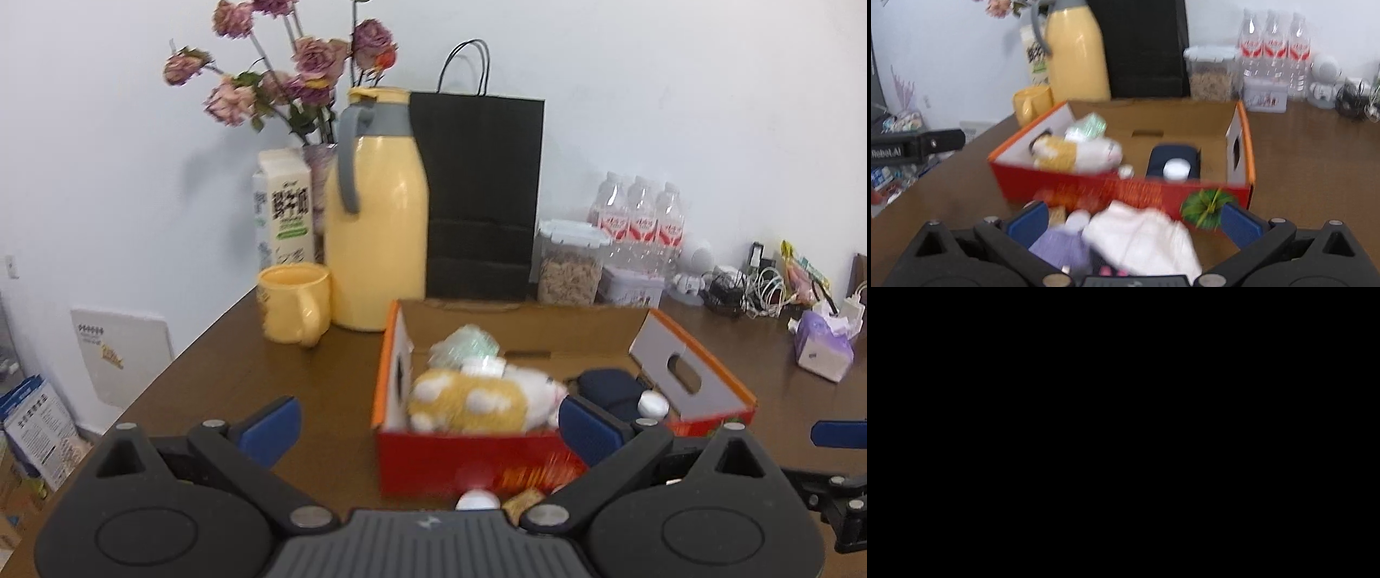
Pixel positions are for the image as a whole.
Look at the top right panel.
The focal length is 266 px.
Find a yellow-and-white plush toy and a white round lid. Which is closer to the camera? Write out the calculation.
Yellow-and-white plush toy: pixel (1074, 154), depth ≈ 33.7 cm
White round lid: pixel (1176, 168), depth ≈ 30.0 cm
Comparison: 30.0 < 33.7
Closer to the camera: white round lid
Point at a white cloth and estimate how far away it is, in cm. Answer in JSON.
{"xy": [1145, 240], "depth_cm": 23.1}
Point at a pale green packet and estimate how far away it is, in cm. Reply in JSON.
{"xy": [1087, 127], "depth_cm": 42.2}
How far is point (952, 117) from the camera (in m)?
1.253
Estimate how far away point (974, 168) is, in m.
0.448
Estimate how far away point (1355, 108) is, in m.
0.486
